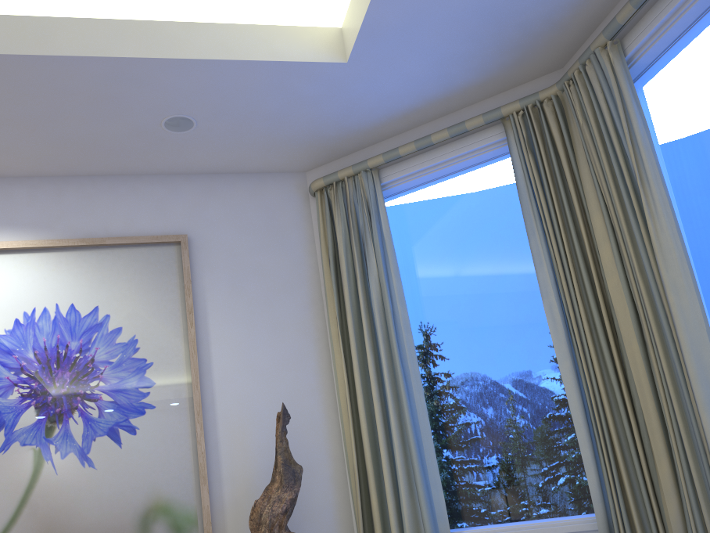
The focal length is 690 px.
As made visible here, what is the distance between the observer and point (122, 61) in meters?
2.36

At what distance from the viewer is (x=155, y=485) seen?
265cm

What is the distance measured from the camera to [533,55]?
2.70 m

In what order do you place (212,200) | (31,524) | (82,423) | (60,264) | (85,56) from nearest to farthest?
(85,56) → (31,524) → (82,423) → (60,264) → (212,200)

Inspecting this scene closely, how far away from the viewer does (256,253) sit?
122 inches

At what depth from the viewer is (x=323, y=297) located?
3111mm

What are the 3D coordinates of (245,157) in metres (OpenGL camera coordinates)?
(-0.48, 0.48, -3.10)

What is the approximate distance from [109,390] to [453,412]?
1.39 m

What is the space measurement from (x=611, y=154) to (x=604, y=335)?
628mm

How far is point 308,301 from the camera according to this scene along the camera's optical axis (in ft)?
10.1

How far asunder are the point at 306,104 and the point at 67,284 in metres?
1.23

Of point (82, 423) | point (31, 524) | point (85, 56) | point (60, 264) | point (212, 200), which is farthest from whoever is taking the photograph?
point (212, 200)

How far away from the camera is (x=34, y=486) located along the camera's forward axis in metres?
2.55

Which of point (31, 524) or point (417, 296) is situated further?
point (417, 296)

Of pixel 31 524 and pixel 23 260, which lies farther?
pixel 23 260

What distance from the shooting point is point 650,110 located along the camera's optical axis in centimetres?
244

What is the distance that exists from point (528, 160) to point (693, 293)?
33.4 inches

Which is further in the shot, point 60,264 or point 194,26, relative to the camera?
point 60,264

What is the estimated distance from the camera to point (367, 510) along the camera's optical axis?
2773 millimetres

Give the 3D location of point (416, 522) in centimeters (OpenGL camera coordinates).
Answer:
(24, -98, -262)

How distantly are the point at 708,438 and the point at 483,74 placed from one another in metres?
1.55

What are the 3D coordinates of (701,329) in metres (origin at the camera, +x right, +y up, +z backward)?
(1.05, -0.19, -2.11)

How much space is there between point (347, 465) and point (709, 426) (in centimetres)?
139
